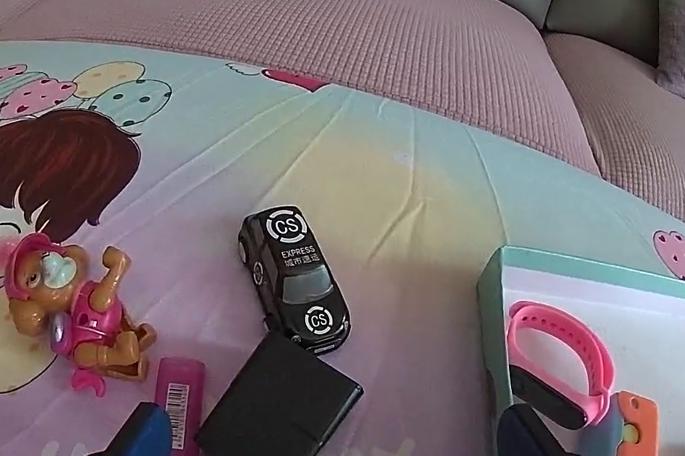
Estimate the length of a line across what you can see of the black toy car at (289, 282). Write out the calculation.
True size ≈ 3.2 cm
Opposite edges: (258, 295), (327, 268)
Size in the image = √((327 − 258)² + (295 − 268)²) = 74 px
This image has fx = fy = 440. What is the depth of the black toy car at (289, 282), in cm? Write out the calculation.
Distance = focal length × true size ÷ size in the image = 440 × 3.2 ÷ 74 = 19.0 cm
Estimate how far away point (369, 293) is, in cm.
20.8
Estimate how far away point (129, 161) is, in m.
0.23
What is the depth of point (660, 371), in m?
0.20
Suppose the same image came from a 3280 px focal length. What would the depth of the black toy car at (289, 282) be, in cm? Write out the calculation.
Distance = focal length × true size ÷ size in the image = 3280 × 3.2 ÷ 74 = 141.8 cm
